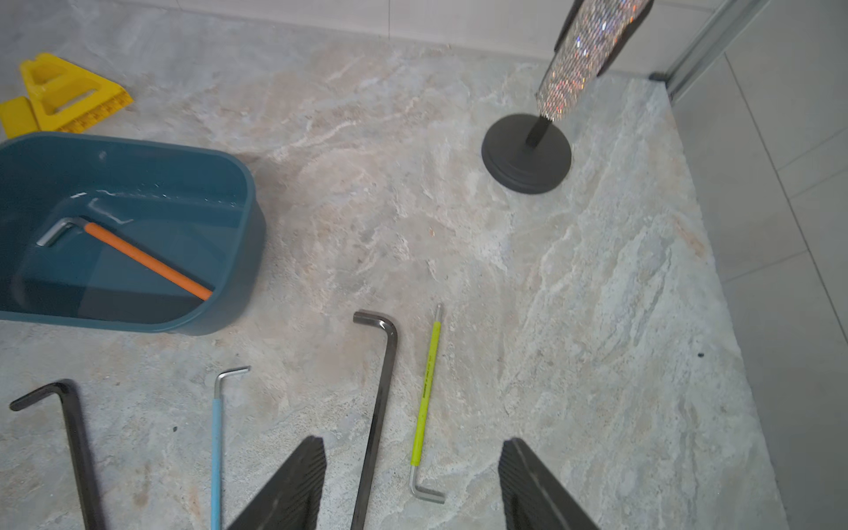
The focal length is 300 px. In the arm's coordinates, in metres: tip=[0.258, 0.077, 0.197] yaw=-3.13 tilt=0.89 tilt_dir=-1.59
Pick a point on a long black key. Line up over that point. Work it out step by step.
Long black key: at (378, 412)
Going straight down, the gripper lands at: (404, 433)
Error right in the picture ≈ -0.025 m
Error up in the picture ≈ 0.015 m
Picture right, in the arm's axes = (cos(yaw), sin(yaw)) = (cos(-3.13), sin(-3.13)) = (-1.000, -0.012)
Picture up, in the arm's axes = (-sin(yaw), cos(yaw)) = (0.012, -1.000)
Move = error right × picture right + error up × picture up = -0.025 × (-1.000, -0.012) + 0.015 × (0.012, -1.000) = (0.025, -0.015) m
Target = tip + move = (0.258, 0.077) + (0.025, -0.015) = (0.283, 0.062) m
Distance to move = √(0.025² + (-0.015)²) = 0.029 m
Already lined up (within 0.02 m)? 0.029 ≥ 0.02, so no
